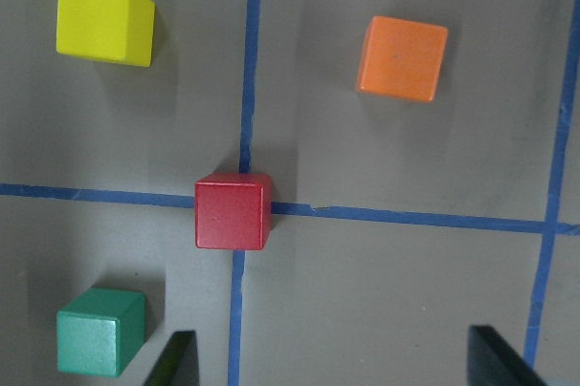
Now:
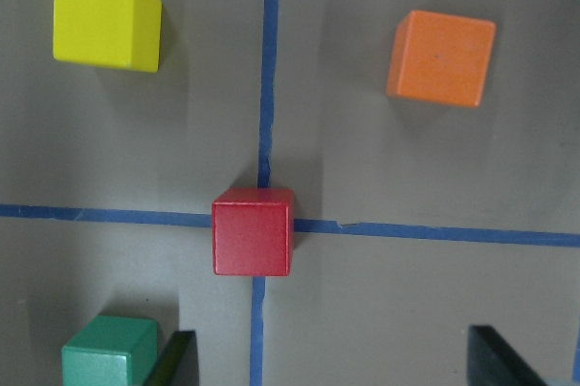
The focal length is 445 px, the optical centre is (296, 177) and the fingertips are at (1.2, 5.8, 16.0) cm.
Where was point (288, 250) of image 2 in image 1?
[263, 227]
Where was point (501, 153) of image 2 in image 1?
[458, 145]
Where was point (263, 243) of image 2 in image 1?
[241, 219]
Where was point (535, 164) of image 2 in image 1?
[489, 156]
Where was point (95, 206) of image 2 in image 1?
[90, 187]
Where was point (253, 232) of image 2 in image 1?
[231, 210]
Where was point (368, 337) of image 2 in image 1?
[338, 312]
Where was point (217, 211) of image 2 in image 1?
[200, 190]
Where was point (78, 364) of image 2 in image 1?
[72, 327]
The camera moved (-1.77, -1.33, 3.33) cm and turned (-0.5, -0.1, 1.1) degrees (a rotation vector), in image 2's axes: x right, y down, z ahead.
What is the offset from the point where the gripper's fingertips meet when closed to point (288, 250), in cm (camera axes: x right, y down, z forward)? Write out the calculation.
Same point in image 1: (263, 227)
Lens distortion: small
Without the rotation = (263, 227) rotated by (0.5, 0.1, -1.1) degrees = (265, 224)
Parallax in y = 224 - 250 = -26 px
Pixels from centre = 224 - 177 = 47 px
Depth = (focal length · move down - pixels from centre · move ahead) / parallax = (445 · (-1.33) - 47 · 3.33) / (-26) = (-591.85 - 156.51) / (-26) = -748.36 / (-26) = 28.8 cm
Right of the camera = (x - centre x) · depth / focal length = (288 - 296) · 28.8 / 445 = -0.5 cm
Down from the camera = (y - centre y) · depth / focal length = (250 - 177) · 28.8 / 445 = 4.7 cm
From the fingertips = (right, down, depth) - fingertips = (-0.5, 4.7, 28.8) - (1.2, 5.8, 16.0) = (-1.7, -1.1, 12.8) cm
Between the fingers? no
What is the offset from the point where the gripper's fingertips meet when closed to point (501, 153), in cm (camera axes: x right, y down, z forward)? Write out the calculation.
Same point in image 1: (458, 145)
Lens distortion: small
Without the rotation = (458, 145) rotated by (0.5, 0.1, -1.1) degrees = (458, 138)
Parallax in x = 458 - 501 = -43 px
Pixels from centre = 458 - 296 = 162 px
Depth = (focal length · move right - pixels from centre · move ahead) / parallax = (445 · (-1.77) - 162 · 3.33) / (-43) = (-787.65 - 539.46) / (-43) = -1327.11 / (-43) = 30.9 cm
Right of the camera = (x - centre x) · depth / focal length = (501 - 296) · 30.9 / 445 = 14.2 cm
Down from the camera = (y - centre y) · depth / focal length = (153 - 177) · 30.9 / 445 = -1.7 cm
From the fingertips = (right, down, depth) - fingertips = (14.2, -1.7, 30.9) - (1.2, 5.8, 16.0) = (13.0, -7.5, 14.9) cm
Between the fingers? no
